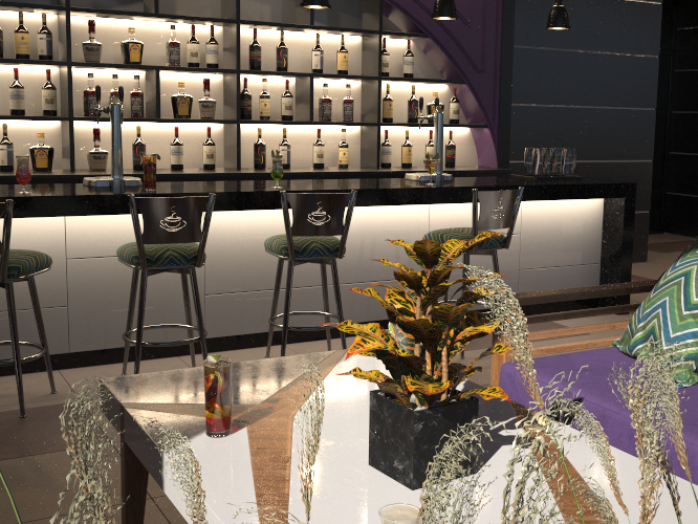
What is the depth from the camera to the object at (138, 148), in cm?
619.6
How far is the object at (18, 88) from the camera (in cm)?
576.1
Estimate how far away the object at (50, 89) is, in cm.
587.7
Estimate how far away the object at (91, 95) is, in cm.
602.4
